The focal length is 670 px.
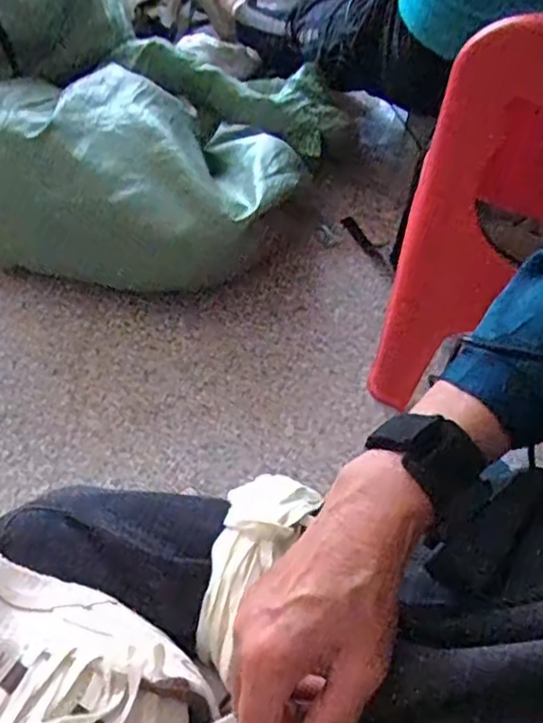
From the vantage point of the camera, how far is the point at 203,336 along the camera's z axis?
113.0 centimetres

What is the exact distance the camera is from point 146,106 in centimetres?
110.4

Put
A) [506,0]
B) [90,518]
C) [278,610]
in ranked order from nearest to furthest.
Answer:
[278,610] → [90,518] → [506,0]

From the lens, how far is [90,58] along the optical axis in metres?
1.270

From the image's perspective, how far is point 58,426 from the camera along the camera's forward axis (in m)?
1.037

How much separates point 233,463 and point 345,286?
377 millimetres

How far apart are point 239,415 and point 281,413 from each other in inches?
2.59

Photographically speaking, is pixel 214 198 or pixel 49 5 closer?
pixel 214 198

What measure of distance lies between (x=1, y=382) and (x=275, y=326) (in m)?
0.466

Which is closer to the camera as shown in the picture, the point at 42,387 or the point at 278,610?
the point at 278,610

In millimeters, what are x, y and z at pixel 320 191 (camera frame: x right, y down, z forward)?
(88, -309, 1217)

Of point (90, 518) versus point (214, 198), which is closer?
point (90, 518)

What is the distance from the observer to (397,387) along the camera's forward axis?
1.022 metres

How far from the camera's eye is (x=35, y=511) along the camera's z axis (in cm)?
47.1

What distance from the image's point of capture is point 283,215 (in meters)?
1.145

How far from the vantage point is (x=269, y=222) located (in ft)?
3.740

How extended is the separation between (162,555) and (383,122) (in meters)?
1.024

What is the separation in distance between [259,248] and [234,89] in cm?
33.9

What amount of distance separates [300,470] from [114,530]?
0.537 metres

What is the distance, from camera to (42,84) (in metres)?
1.135

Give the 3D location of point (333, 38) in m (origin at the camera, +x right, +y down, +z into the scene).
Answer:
(0.114, -0.598, 1.248)

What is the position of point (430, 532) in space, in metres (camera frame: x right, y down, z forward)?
(0.085, 0.091, 0.357)

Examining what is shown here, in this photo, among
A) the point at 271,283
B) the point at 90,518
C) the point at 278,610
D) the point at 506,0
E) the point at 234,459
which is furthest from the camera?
the point at 271,283
